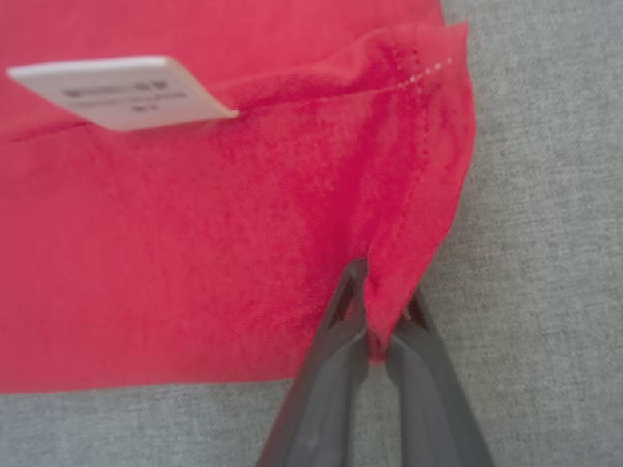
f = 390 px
- I'm checking: pixel [618, 414] further than 0.04 m from the camera?
- yes
- Pixel [495, 318] is it farther from camera than pixel [184, 305]?
- no
- Pixel [163, 347] is how far from the camera, in m? Tell me briefly.
- 0.117 m from the camera.
- How far does the camera sit from pixel [357, 151], in m? Tell me briefly.
- Close to 0.106 m.
- From where this photo was taken, how far away is pixel [1, 92], in m? Tell me briefly.
- Close to 0.144 m.
- Can you tell how far pixel [324, 305] is from the camera, in m? Tell me briefly.
- Maybe 0.104 m.
- Not the pixel distance, the real one: how far is pixel [357, 151] from pixel [163, 347], in m? Tell me briefly.
- Straight line: 0.076 m.
